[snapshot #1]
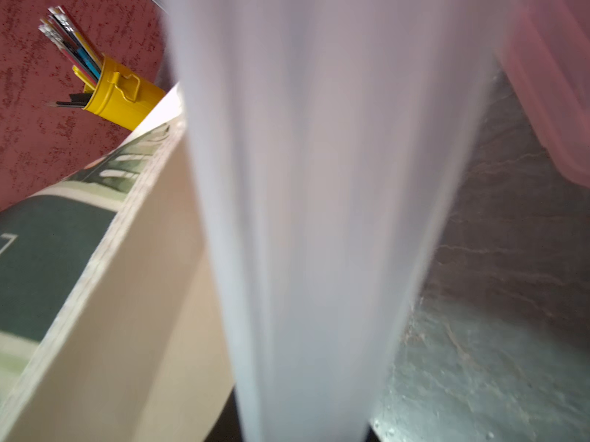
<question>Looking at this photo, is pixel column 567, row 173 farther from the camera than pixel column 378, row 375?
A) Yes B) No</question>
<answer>B) No</answer>
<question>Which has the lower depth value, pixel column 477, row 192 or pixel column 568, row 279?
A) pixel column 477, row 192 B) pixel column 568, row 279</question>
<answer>B) pixel column 568, row 279</answer>
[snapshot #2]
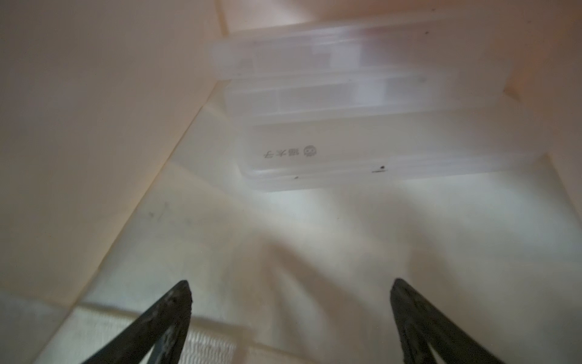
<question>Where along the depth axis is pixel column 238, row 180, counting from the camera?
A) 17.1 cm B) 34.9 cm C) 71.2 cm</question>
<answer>A) 17.1 cm</answer>
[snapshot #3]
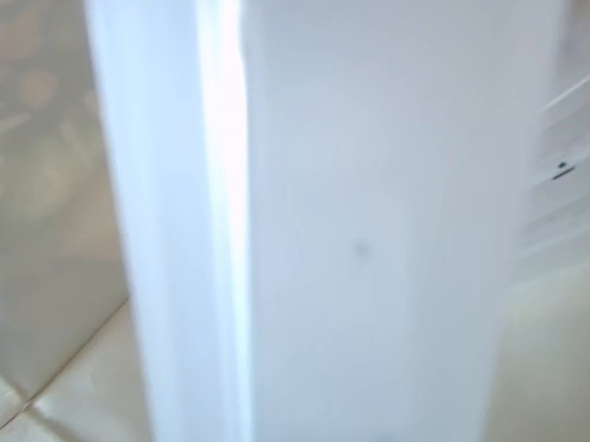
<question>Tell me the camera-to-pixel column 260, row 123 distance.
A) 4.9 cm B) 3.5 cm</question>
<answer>A) 4.9 cm</answer>
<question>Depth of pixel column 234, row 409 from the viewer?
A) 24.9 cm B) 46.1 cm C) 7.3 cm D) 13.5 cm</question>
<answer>C) 7.3 cm</answer>
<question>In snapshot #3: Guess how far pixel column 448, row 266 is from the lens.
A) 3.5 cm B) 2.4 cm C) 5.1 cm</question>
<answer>C) 5.1 cm</answer>
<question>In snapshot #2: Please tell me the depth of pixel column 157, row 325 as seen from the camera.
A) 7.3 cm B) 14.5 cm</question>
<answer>A) 7.3 cm</answer>
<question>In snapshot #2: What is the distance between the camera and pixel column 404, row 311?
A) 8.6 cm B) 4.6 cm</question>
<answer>A) 8.6 cm</answer>
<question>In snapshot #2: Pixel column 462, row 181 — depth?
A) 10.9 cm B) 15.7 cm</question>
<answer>B) 15.7 cm</answer>
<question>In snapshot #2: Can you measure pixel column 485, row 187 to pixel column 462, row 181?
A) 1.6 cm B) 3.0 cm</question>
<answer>A) 1.6 cm</answer>
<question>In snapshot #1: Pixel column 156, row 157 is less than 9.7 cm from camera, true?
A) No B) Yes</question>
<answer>A) No</answer>
